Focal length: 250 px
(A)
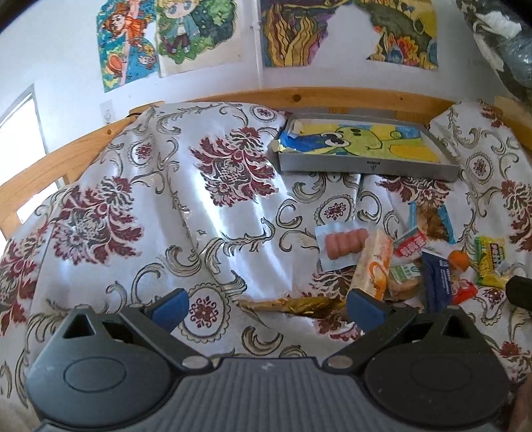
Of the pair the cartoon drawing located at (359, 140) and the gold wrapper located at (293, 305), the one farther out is the cartoon drawing.
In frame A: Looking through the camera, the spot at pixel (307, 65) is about 56.7cm away.
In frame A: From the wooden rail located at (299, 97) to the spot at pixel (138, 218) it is 48.6cm.
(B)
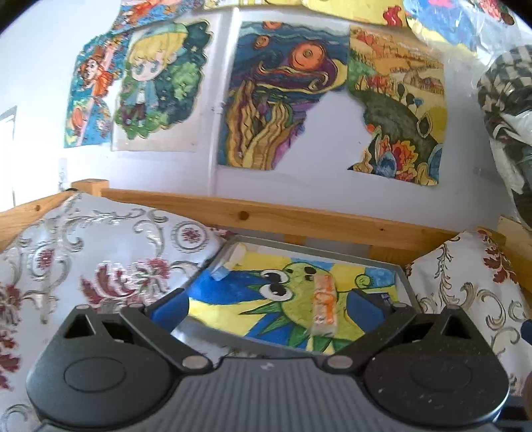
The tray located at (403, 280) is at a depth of 42.6cm.
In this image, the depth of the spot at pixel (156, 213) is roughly 42.4cm.
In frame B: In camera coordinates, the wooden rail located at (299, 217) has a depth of 49.1cm.
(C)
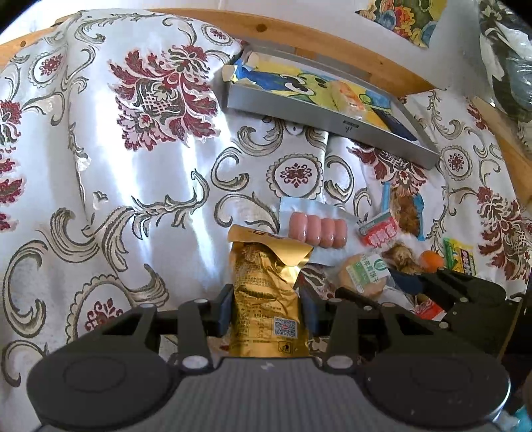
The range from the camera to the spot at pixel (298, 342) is 12.2cm.
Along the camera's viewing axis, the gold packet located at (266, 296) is 13.8cm out.
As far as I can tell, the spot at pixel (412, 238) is 31.2cm from the camera.
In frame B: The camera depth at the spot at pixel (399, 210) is 52.9cm.
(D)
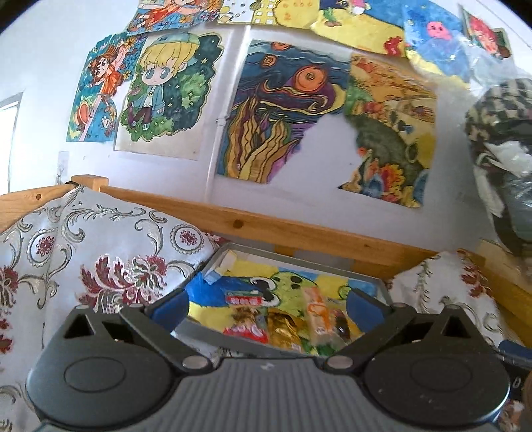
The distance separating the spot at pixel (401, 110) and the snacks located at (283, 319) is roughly 56.4cm.
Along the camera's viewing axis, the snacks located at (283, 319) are 36.6cm out.
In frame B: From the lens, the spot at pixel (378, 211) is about 53.6cm away.
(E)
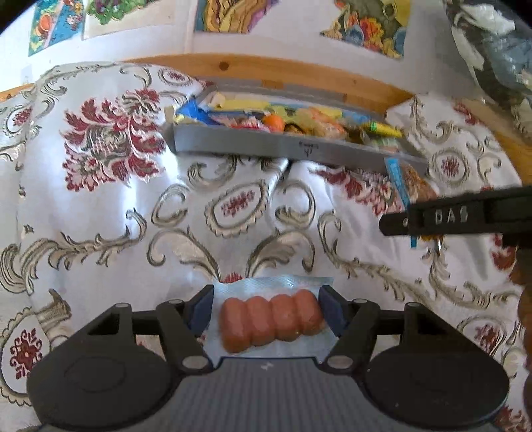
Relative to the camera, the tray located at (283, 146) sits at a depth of 28.9cm.
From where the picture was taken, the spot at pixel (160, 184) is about 25.8cm away.
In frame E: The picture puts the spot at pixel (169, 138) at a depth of 29.2cm.
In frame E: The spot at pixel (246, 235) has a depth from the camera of 21.4cm.
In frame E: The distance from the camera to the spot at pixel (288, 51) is 46.7cm.
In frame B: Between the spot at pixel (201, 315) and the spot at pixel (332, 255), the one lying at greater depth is the spot at pixel (332, 255).
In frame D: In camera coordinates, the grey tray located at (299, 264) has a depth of 53.2cm.
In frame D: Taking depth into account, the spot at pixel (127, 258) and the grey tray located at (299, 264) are 34.8cm apart.
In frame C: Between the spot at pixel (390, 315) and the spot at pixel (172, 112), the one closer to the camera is the spot at pixel (390, 315).
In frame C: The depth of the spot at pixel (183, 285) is 17.5cm.
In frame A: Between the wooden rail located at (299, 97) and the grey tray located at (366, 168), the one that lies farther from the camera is the wooden rail.
